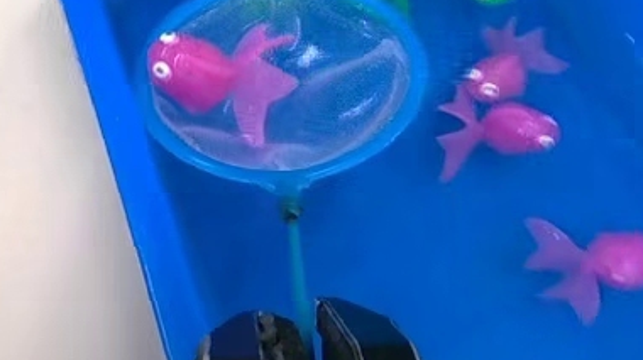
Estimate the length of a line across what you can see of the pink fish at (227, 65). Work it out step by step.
Physical size ≈ 3.7 cm
Edge pixels: (165, 32), (283, 96)
Apparent size = √((283 − 165)² + (96 − 32)²) = 134 px
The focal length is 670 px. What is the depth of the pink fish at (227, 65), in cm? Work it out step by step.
Distance from the camera = focal length × physical size / apparent size = 670 × 3.7 / 134 = 18.5 cm
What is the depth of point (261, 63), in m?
0.176
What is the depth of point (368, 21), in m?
0.182
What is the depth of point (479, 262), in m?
0.191
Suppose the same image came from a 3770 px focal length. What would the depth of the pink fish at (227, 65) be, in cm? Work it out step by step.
Distance from the camera = focal length × physical size / apparent size = 3770 × 3.7 / 134 = 104.1 cm
